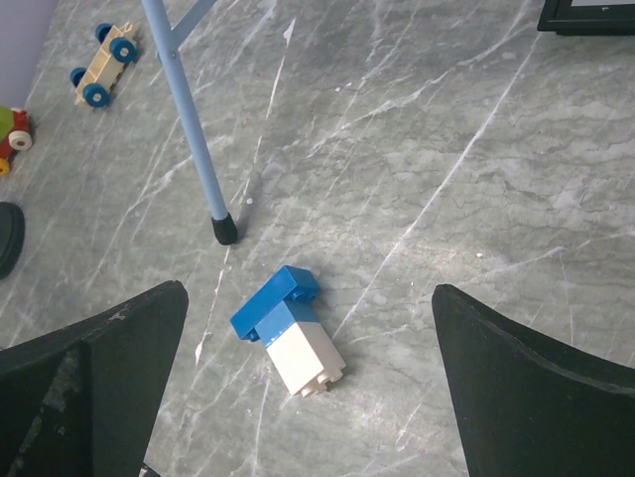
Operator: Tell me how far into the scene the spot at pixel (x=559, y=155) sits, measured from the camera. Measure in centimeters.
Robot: I'd estimate 25.9 centimeters.
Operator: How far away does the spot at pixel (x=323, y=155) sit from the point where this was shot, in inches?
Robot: Approximately 13.8 inches.
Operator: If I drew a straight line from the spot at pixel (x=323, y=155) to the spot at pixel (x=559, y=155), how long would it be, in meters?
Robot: 0.170 meters or so.
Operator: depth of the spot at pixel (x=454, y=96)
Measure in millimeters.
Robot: Roughly 301 millimeters.
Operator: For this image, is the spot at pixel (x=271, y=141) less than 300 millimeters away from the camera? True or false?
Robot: false
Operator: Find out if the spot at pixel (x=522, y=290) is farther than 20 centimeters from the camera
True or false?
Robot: true
